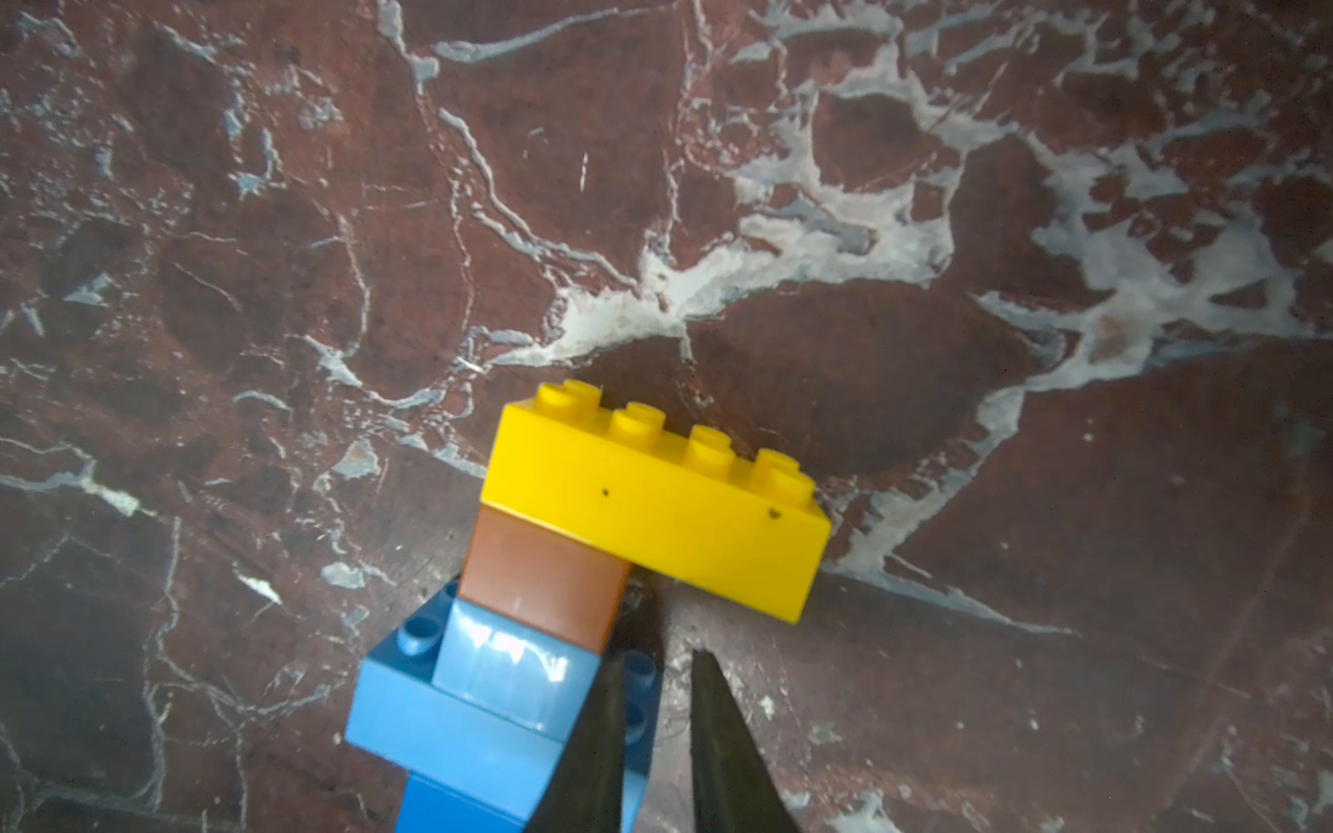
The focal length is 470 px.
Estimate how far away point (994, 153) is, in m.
0.10
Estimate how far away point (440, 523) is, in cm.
12.8
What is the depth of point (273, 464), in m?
0.13
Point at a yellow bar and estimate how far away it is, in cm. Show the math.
Position in the image: (719, 518)
Endpoints: (498, 429), (822, 552)
Size in pixels = √((822 − 498)² + (552 − 429)²) = 347 px
True size ≈ 6.5 cm
Distance from the camera = focal length × true size ÷ size in pixels = 470 × 6.5 ÷ 347 = 8.8 cm
